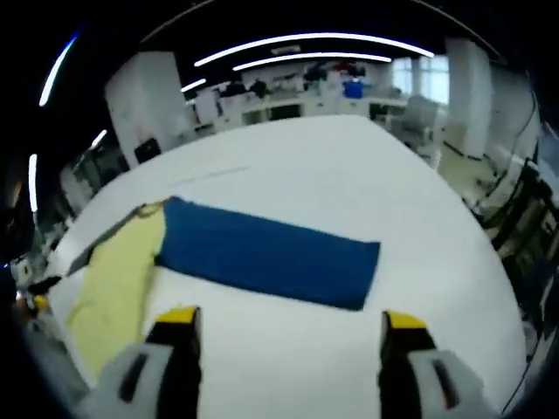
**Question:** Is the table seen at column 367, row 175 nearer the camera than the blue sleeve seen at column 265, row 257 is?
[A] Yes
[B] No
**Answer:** [B] No

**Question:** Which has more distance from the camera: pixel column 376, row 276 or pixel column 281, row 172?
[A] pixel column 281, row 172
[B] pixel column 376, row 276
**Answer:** [A] pixel column 281, row 172

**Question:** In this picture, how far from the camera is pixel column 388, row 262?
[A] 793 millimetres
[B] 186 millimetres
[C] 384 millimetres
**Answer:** [B] 186 millimetres

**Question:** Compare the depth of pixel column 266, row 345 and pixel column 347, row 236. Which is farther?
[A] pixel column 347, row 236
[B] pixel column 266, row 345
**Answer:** [A] pixel column 347, row 236

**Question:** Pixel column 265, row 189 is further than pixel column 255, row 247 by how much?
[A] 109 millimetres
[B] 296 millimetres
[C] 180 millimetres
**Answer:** [A] 109 millimetres

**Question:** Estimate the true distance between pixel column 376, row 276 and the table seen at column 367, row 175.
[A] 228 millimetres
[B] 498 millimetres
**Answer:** [A] 228 millimetres

